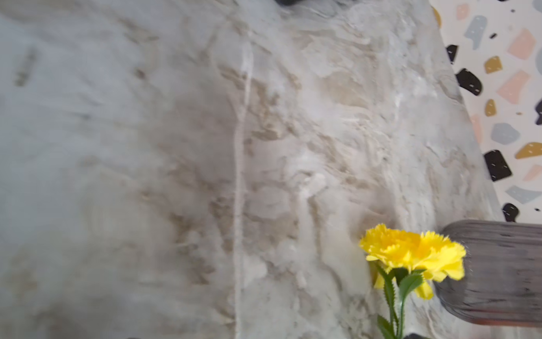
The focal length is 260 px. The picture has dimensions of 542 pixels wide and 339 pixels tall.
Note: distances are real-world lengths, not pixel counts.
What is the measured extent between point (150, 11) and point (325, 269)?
0.593ft

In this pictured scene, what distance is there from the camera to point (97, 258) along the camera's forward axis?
11.0cm

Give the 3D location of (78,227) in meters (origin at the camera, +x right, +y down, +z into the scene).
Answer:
(-0.080, 0.023, 0.109)

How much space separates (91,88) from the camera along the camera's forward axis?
0.407 ft

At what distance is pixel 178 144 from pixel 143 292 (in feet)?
0.229

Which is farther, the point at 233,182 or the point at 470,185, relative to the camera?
the point at 470,185

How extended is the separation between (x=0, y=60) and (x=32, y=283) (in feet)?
0.267

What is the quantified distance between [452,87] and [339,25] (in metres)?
0.248

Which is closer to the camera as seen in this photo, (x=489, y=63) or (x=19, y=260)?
(x=19, y=260)

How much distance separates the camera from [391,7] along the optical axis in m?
0.318

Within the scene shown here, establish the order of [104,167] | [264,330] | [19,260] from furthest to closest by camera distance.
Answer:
1. [264,330]
2. [104,167]
3. [19,260]

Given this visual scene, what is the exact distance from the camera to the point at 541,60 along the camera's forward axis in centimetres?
36.5

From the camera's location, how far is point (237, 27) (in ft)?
0.592

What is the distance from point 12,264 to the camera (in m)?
0.095

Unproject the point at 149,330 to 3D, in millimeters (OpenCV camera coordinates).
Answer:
(-56, 69, 115)

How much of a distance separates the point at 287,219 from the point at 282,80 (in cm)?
9.2

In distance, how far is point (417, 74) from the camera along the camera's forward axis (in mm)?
331

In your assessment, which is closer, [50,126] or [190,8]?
[50,126]

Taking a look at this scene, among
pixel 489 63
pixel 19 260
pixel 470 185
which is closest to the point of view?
pixel 19 260

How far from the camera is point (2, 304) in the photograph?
9.1 cm

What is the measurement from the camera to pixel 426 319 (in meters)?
0.250

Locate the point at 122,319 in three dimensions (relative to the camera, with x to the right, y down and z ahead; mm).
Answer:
(-65, 62, 110)
